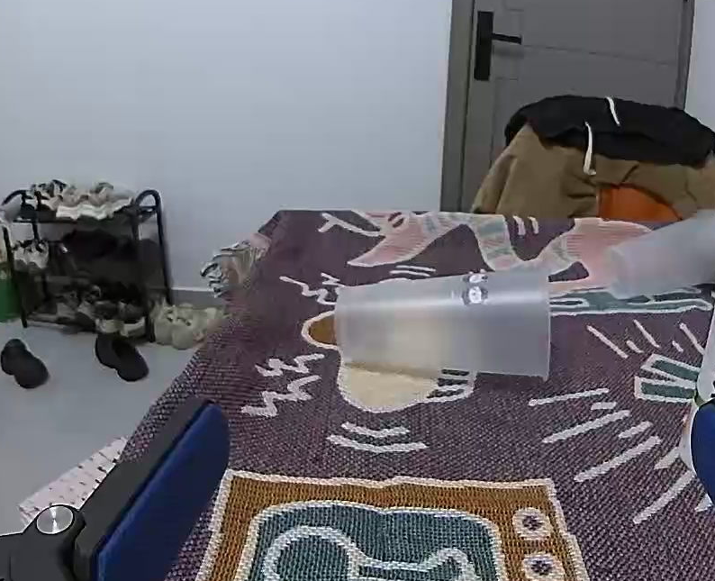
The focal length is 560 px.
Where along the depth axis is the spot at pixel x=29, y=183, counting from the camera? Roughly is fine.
2.0 m
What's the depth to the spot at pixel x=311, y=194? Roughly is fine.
1.9 m
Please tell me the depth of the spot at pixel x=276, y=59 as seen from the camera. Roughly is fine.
1.7 m
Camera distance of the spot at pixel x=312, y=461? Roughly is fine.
0.3 m
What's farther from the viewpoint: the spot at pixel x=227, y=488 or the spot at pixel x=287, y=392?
the spot at pixel x=287, y=392
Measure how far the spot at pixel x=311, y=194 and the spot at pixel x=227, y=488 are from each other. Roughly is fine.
1.7 m
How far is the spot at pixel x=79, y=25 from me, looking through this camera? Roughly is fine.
1.7 m
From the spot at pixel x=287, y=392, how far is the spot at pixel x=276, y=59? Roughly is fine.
1.6 m
